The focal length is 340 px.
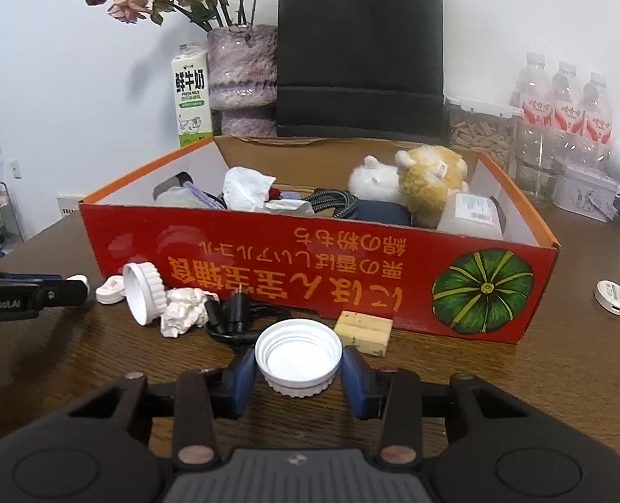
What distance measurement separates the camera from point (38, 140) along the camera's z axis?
95.9 cm

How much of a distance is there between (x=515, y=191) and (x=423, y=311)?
130 mm

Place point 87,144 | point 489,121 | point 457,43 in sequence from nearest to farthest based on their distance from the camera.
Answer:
point 489,121
point 457,43
point 87,144

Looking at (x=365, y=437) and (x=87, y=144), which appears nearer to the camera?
(x=365, y=437)

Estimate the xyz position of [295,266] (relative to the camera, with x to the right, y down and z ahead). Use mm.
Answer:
(-9, 9, 199)

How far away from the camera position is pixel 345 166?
39.7 centimetres

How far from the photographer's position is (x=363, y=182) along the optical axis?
33.3 cm

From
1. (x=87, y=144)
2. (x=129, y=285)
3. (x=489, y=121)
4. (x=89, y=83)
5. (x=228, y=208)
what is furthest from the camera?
(x=87, y=144)

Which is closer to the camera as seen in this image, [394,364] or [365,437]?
[365,437]

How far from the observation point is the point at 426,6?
36.7cm

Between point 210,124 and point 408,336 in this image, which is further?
point 210,124

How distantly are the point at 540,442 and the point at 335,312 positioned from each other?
0.165 m

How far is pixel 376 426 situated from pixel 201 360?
104 millimetres

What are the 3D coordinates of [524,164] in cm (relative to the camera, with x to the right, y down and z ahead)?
(30.7, -12.9, 41.1)

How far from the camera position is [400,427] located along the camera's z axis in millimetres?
64

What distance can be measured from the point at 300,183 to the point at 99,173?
0.830 metres

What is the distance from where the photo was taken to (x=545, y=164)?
40.7 centimetres

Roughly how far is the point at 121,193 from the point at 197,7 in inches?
16.81

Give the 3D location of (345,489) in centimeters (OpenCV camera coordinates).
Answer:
(0.6, 3.8, 4.5)

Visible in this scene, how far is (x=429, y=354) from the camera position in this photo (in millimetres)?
188

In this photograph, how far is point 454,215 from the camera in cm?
19.4

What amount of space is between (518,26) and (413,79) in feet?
0.829

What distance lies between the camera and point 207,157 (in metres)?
0.399
